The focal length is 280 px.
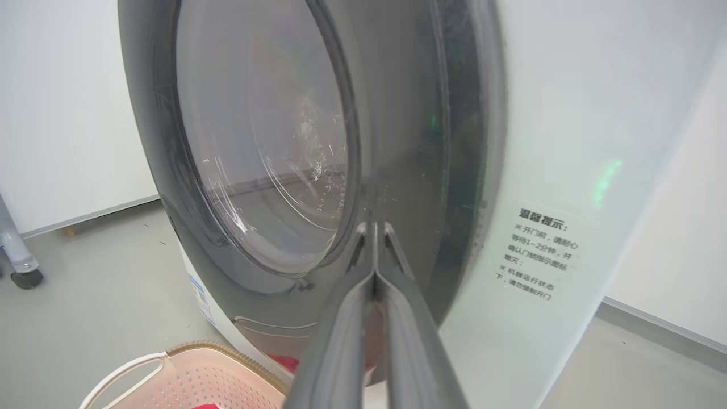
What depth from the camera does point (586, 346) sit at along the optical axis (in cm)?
56.0

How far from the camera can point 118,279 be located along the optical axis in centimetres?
73.3

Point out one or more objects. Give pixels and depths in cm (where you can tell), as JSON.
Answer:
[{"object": "sticker", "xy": [539, 256], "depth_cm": 13.4}, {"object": "washing machine door", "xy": [409, 114]}]

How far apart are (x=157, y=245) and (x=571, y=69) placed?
111.0 cm

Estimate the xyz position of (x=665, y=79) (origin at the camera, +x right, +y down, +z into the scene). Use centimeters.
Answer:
(10.6, -5.2, 9.1)

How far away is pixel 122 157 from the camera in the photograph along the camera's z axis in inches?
33.19

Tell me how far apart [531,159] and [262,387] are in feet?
1.26

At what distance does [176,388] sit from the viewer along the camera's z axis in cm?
35.2

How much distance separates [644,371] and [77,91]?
1.51m

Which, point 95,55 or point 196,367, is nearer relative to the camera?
point 196,367

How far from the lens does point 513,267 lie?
14.3cm

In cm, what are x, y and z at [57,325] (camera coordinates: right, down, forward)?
(-67.4, 21.9, 57.6)

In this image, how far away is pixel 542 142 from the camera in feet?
0.39

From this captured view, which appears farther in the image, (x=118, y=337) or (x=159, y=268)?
(x=159, y=268)

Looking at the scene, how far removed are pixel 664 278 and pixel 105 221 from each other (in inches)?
66.34

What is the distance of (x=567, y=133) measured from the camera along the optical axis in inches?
4.43

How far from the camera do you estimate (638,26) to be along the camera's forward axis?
9.1 centimetres

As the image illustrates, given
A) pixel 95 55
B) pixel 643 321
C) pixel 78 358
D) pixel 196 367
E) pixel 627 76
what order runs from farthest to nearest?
pixel 95 55 → pixel 643 321 → pixel 78 358 → pixel 196 367 → pixel 627 76
